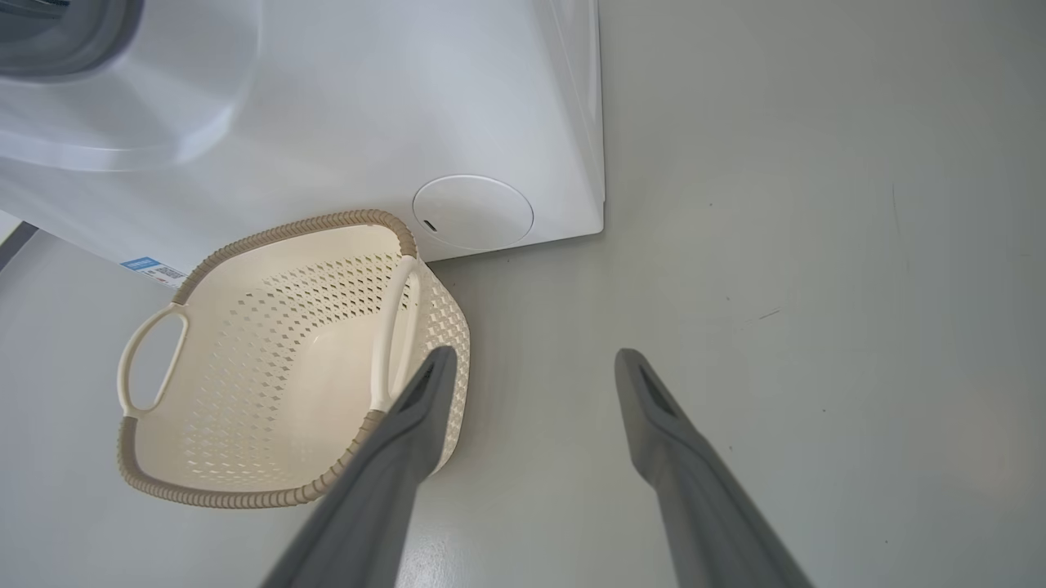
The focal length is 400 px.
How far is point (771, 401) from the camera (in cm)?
27.9
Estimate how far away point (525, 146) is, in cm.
27.9
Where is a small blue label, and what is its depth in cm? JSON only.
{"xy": [140, 263], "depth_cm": 45.5}
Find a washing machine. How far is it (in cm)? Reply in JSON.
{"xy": [326, 123], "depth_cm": 26.5}
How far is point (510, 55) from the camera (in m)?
0.219
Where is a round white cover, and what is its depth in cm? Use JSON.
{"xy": [471, 212], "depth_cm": 34.7}
